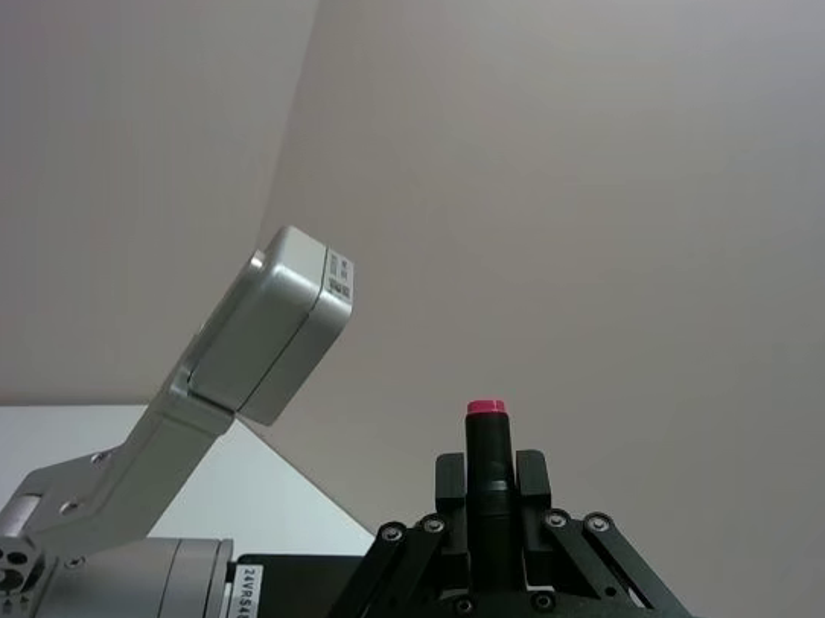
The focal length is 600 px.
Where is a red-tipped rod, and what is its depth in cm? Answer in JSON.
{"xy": [490, 481], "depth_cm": 14.4}
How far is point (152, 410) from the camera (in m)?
0.157
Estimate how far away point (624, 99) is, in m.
0.480
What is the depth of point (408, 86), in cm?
66.0
